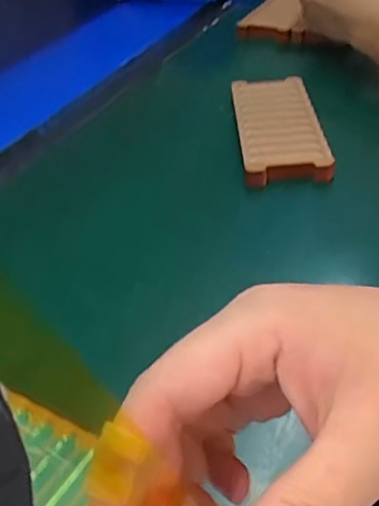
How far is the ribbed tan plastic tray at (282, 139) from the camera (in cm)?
50.2
